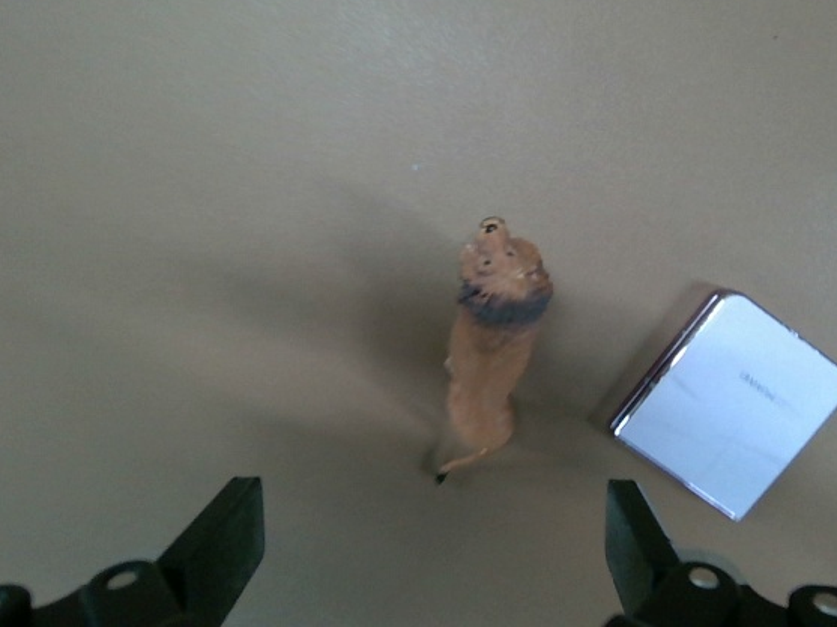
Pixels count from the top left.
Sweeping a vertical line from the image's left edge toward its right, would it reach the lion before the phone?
yes
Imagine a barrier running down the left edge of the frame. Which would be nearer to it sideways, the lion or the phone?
the lion
